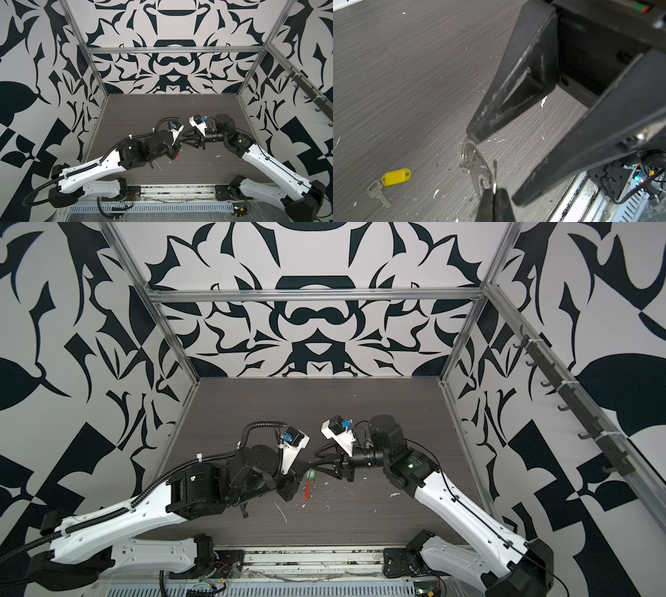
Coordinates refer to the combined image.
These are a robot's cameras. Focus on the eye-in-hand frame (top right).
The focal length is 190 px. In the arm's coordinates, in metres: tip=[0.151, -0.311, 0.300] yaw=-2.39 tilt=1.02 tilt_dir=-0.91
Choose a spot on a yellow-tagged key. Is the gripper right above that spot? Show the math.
Yellow-tagged key: at (395, 177)
Going straight down, the gripper lands at: (491, 202)
Gap right in the image ≈ -0.139 m
Gap up in the image ≈ 0.055 m
Image right, in the arm's axes = (cos(yaw), sin(yaw)) = (cos(-2.39), sin(-2.39)) = (-0.731, -0.683)
Image up, in the arm's axes = (-sin(yaw), cos(yaw)) = (0.683, -0.731)
Move = gap right · image right + gap up · image up = -0.139 · (-0.731, -0.683) + 0.055 · (0.683, -0.731) = (0.139, 0.055) m
New position = tip + move = (0.151, -0.311) + (0.139, 0.055) = (0.290, -0.256) m
Length of the move = √(0.139² + 0.055²) = 0.149 m
Lined up (within 0.02 m)? 0.149 ≥ 0.02, so no
